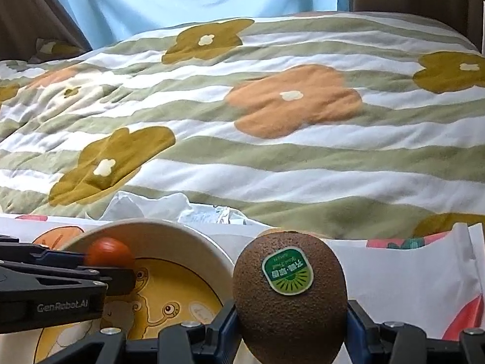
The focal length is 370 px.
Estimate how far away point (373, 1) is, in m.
1.114
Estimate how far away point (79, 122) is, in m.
0.858
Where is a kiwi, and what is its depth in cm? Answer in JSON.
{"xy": [293, 325], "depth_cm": 11.9}
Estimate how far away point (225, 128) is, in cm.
70.0
